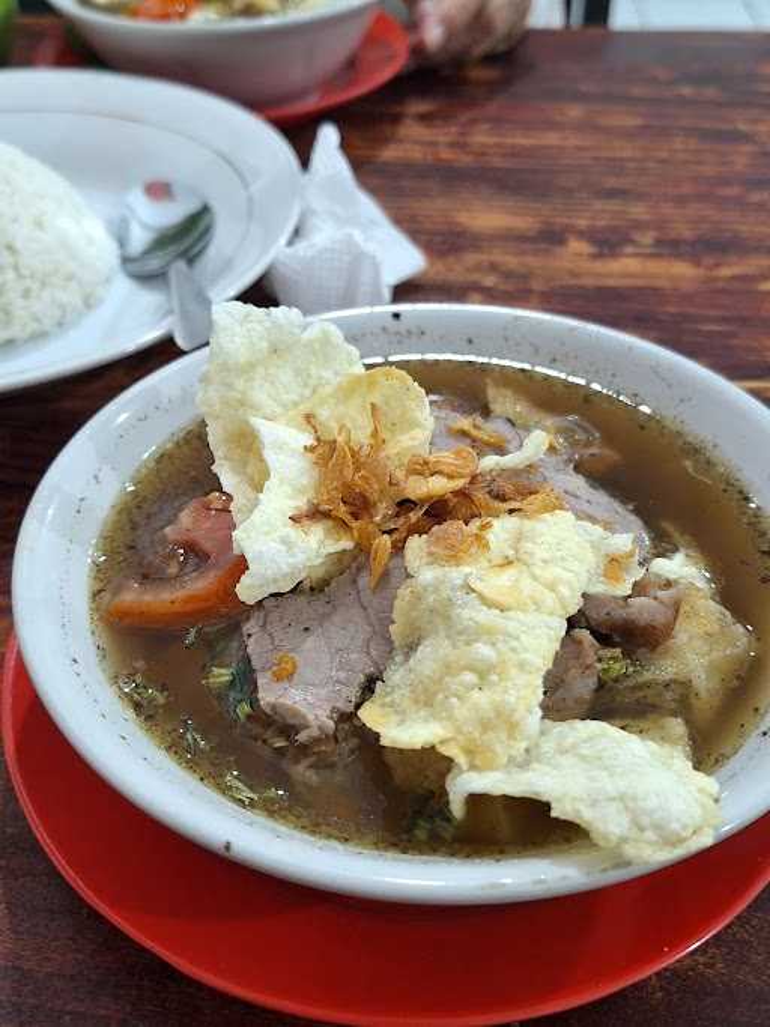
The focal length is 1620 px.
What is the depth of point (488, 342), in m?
0.514
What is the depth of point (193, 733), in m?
0.421
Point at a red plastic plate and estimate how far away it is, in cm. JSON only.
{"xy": [330, 95], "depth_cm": 72.6}
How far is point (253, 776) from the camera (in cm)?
41.1
